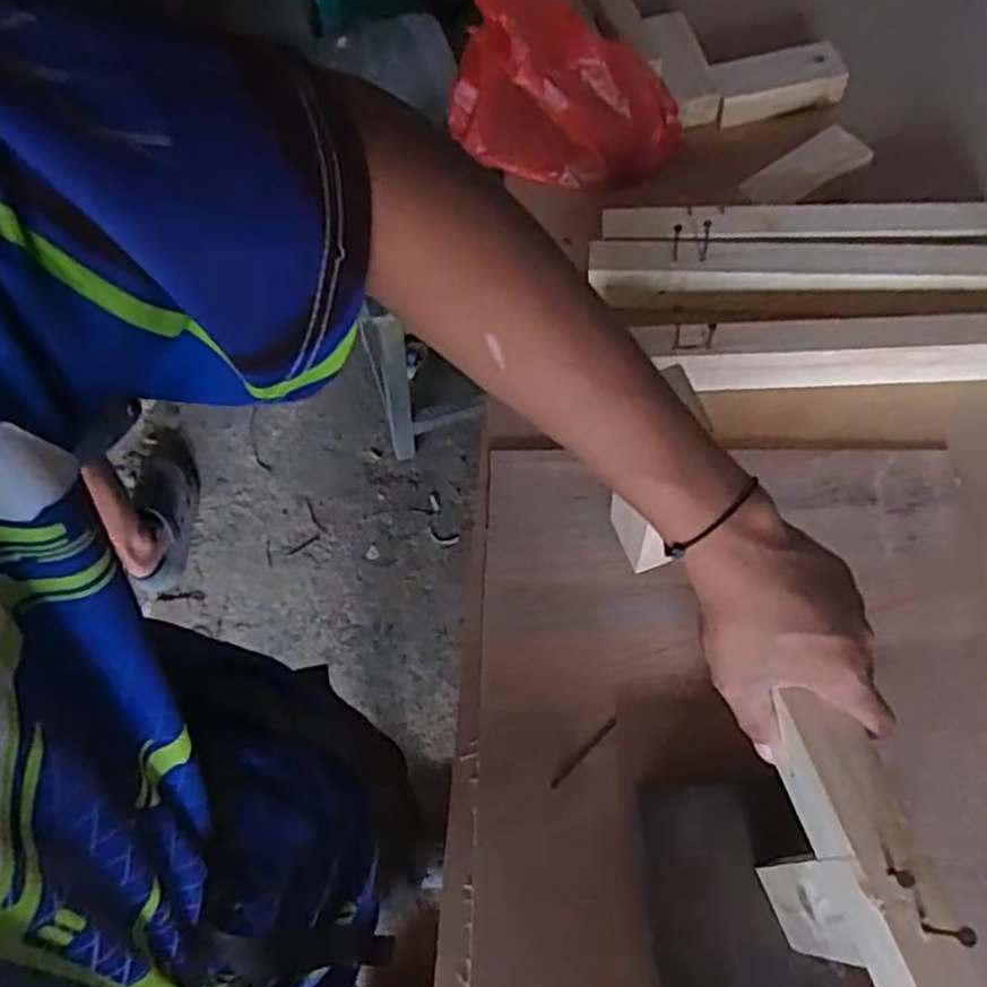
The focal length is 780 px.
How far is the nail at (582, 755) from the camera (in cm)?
64.3
